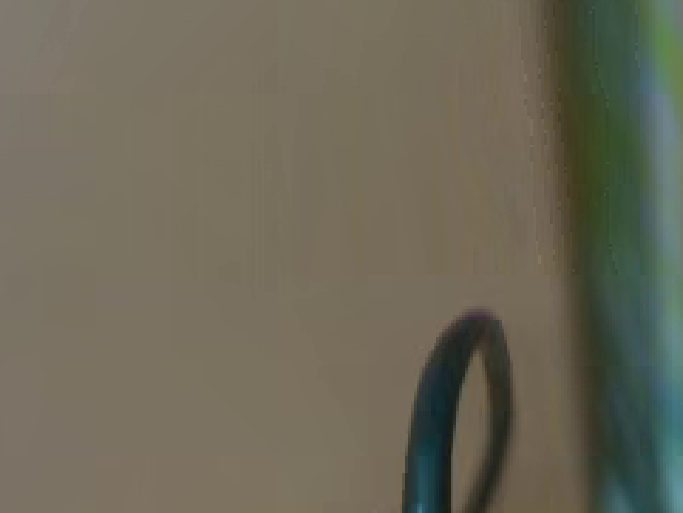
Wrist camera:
**The spot at (103, 333) — depth? Round it.**
16 in.

**distance the spot at (571, 179) and the spot at (103, 333)
Round it.**
9 in.

**Can you tell me which is farther away, the spot at (160, 12) or the spot at (304, 483)?**
The spot at (304, 483).

**What is the direct line distance between the spot at (185, 177) and the spot at (160, 12)? Round it.**
3 in.

**From this vantage point, how far off is the spot at (571, 179)? Round it.**
17 in.

**How far off is the spot at (46, 352) from the spot at (304, 483)? Round it.**
6 in.

**What's the camera-distance offset of the spot at (494, 480) beyond the spot at (185, 177)? Round it.**
5 in.

**Is the spot at (46, 352) more distant from the camera than 8 in?**
Yes.

